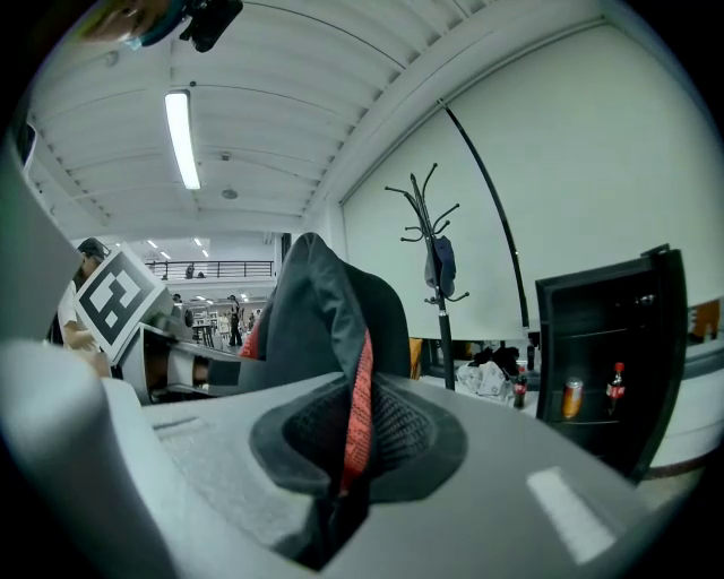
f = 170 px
Operator: What's the depth to point <474, 221>?
Robot: 91.9 cm
Operator: please estimate depth for point <390, 140>
Robot: 138.4 cm
Operator: Depth of point <293, 187> minus depth of point <436, 323>?
Robot: 108.0 cm
Operator: How far is point <484, 293> from where the picture was taken?
Robot: 89.6 cm
Operator: Of point <462, 374> and point <347, 236>, which lies nearer to the camera?
Robot: point <462, 374>
Operator: Measure how far point <436, 323> and point <390, 140> are from each other.
Robot: 177.2 cm
